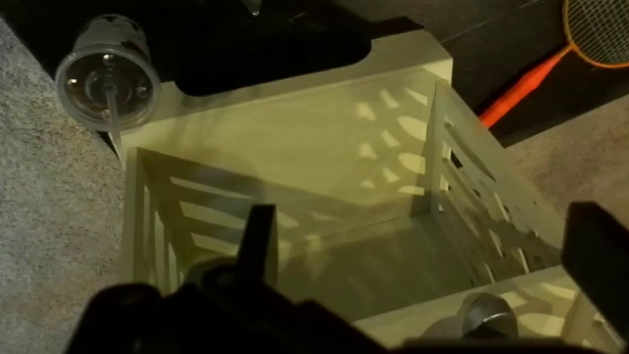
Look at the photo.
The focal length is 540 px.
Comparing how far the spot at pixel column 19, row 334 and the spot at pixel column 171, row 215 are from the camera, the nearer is the spot at pixel column 171, row 215.
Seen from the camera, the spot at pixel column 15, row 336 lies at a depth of 1.53 metres.
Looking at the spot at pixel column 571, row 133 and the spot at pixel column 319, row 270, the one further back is the spot at pixel column 571, row 133.
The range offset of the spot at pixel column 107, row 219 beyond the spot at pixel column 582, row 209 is 1.19 metres.
